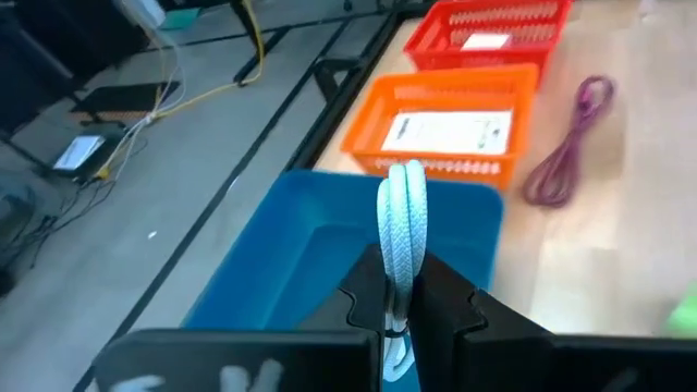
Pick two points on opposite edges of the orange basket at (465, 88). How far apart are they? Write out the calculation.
Real size ≈ 15.5 cm
Opposite edges: (359, 109), (527, 128)
Apparent size = √((527 − 359)² + (128 − 109)²) = 169 px
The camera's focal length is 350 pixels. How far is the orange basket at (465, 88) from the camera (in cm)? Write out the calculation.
Distance = focal length × real size ÷ apparent size = 350 × 15.5 ÷ 169 = 32.1 cm
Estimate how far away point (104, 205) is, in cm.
222.2
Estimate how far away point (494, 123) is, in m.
0.33
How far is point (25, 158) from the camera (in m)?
2.47
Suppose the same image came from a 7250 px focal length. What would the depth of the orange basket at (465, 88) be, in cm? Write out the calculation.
Distance = focal length × real size ÷ apparent size = 7250 × 15.5 ÷ 169 = 664.9 cm
